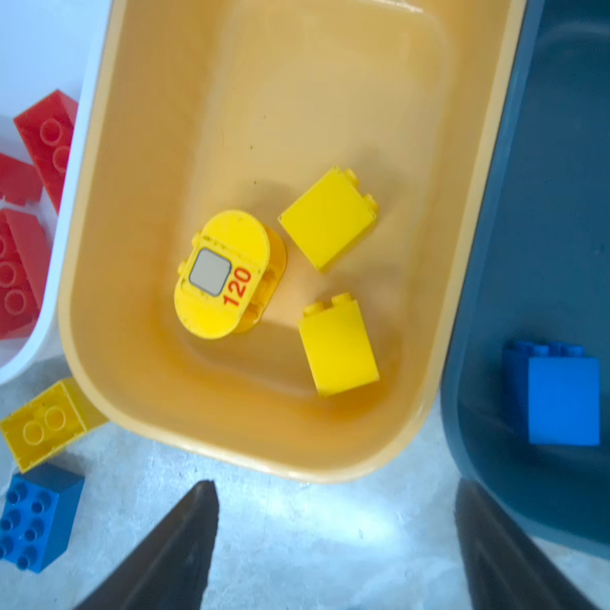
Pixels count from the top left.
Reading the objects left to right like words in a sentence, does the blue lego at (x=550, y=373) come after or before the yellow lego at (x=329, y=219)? After.
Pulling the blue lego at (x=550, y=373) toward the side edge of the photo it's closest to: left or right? Right.
